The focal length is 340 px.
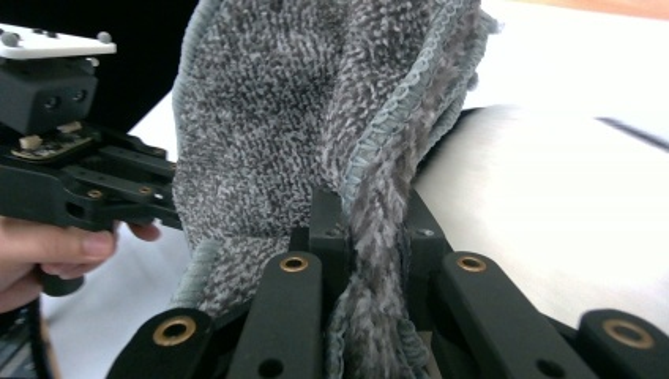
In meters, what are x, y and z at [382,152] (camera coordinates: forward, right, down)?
(0.083, 0.012, -0.009)

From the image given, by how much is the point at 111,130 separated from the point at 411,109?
0.695 feet

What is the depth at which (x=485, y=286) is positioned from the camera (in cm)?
6.4

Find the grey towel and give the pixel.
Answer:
(300, 135)

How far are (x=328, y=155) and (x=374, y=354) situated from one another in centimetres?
5.1

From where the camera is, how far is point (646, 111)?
0.216 metres

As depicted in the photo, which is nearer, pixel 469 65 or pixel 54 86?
pixel 469 65

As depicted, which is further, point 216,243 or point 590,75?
point 590,75

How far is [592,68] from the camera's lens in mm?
244

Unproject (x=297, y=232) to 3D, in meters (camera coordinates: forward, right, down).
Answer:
(0.092, -0.010, 0.012)

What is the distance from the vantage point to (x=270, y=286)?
6.4cm

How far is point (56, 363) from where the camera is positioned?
302 millimetres

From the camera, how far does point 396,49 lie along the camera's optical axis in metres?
0.091

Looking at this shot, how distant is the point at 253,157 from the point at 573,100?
0.764ft

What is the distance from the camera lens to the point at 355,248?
80 mm

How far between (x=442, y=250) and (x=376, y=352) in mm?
27

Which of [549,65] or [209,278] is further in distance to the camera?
[549,65]

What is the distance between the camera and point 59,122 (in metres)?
0.186
